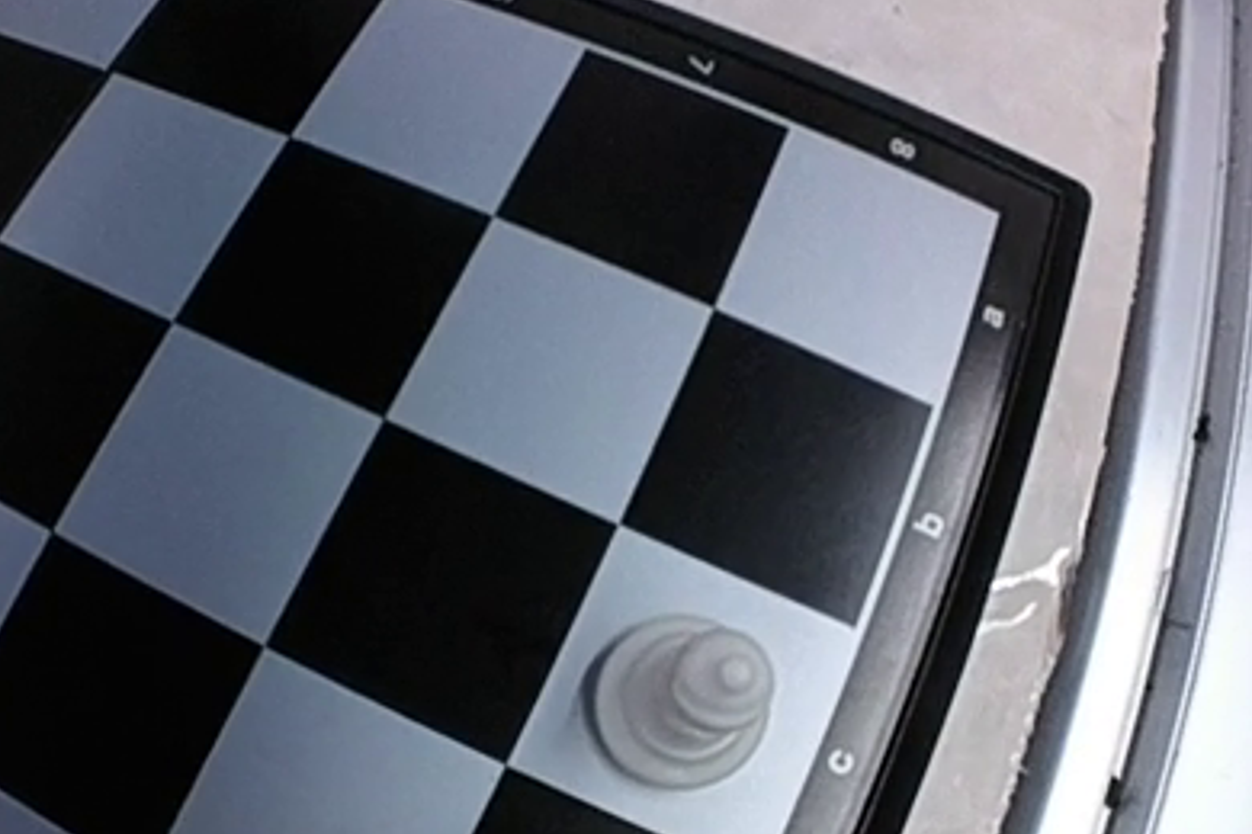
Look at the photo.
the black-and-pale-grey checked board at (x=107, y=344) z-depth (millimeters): 145
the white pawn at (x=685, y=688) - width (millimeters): 19
